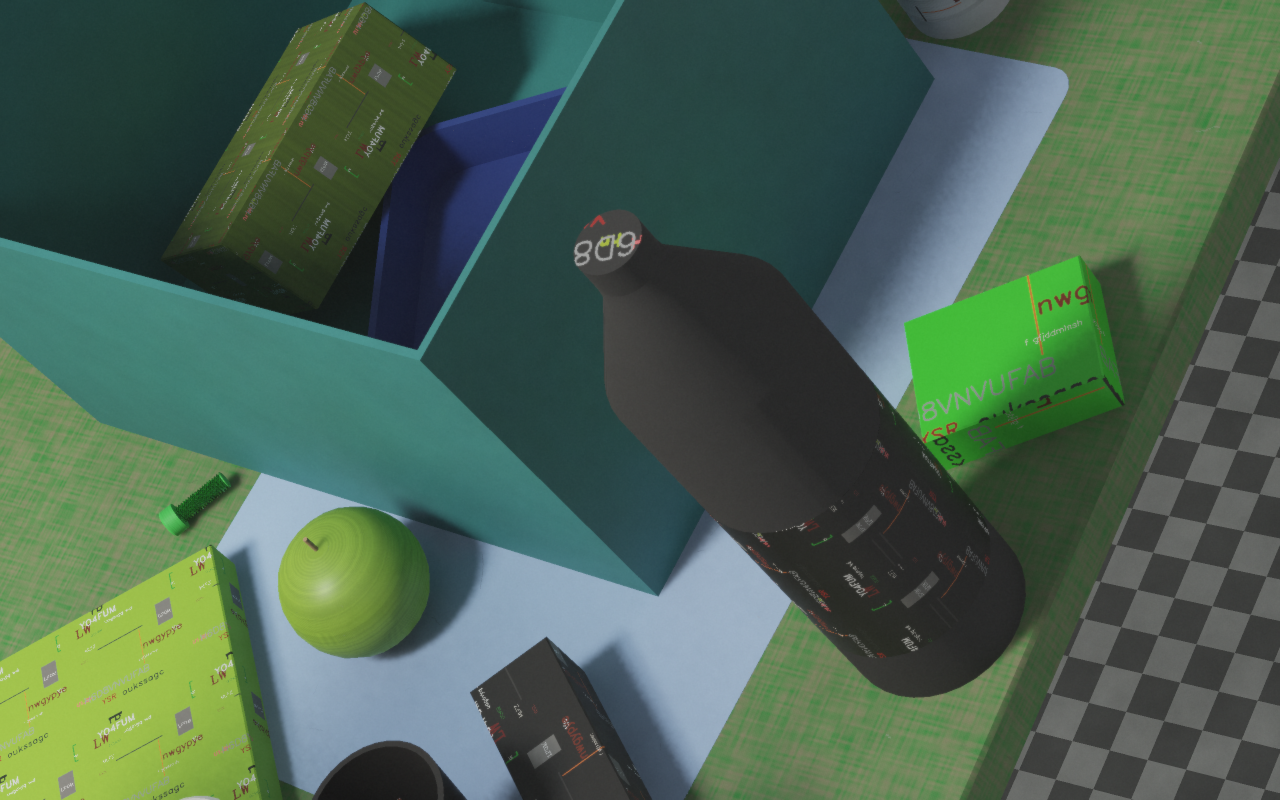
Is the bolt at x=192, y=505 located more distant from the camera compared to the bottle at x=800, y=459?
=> yes
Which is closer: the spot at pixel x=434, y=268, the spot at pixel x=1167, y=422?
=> spot at pixel x=434, y=268
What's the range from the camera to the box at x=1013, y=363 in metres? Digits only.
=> 1.62
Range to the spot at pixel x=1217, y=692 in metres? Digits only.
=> 2.59
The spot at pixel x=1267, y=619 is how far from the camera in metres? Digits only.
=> 2.60
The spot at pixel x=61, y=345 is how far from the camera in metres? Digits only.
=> 1.82
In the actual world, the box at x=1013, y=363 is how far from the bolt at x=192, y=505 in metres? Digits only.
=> 0.47
